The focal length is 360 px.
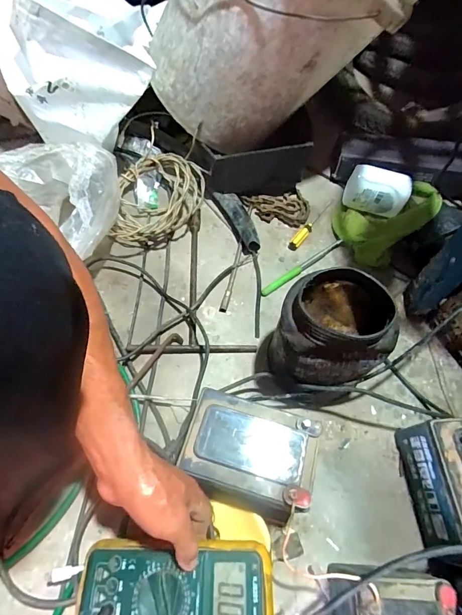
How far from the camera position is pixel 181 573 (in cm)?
35.3

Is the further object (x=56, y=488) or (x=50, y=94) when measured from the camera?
(x=50, y=94)

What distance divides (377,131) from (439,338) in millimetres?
532

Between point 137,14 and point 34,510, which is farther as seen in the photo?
point 137,14

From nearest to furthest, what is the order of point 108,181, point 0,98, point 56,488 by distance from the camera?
point 56,488 → point 108,181 → point 0,98

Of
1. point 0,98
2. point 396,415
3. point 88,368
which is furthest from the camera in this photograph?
point 0,98

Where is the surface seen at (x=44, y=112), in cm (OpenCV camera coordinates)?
(-29.3, -30.9, 56.4)

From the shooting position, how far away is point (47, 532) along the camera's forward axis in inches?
17.00

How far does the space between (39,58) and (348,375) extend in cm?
62.6

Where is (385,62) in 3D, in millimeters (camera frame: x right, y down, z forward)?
(450, -714, 1042)

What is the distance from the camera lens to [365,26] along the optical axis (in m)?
0.50

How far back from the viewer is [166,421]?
0.51m

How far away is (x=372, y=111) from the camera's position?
868mm

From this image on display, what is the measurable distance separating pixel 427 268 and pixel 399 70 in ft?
2.50

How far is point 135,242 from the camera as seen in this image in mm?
662

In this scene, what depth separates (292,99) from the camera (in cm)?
61.0

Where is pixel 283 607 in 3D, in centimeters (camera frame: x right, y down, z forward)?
(6.2, 35.1, 41.9)

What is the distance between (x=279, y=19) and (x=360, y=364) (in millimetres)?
474

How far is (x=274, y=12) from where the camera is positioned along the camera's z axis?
47.8cm

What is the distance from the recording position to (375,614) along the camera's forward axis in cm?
33.9

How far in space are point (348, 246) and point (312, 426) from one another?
0.40 metres

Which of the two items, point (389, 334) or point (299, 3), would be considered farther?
point (299, 3)

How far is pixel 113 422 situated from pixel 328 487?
305 millimetres
